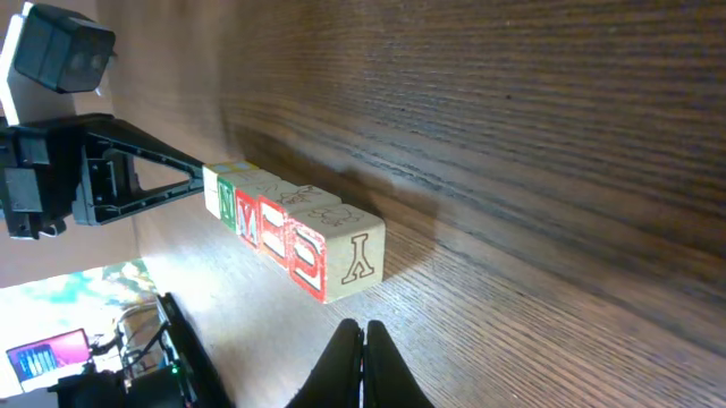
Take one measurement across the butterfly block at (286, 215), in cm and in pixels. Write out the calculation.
Actual span: about 4.1 cm
Endpoints: (259, 250), (310, 186)
Apparent span = sqrt((310 - 259)^2 + (250 - 186)^2) = 82 px
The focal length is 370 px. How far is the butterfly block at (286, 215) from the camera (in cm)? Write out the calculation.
Distance from the camera = focal length * actual span / apparent span = 370 * 4.1 / 82 = 18.5 cm
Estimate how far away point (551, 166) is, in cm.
10.0
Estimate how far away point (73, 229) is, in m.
0.798
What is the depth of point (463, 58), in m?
0.117
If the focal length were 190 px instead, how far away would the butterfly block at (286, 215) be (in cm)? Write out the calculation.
Distance from the camera = focal length * actual span / apparent span = 190 * 4.1 / 82 = 9.5 cm
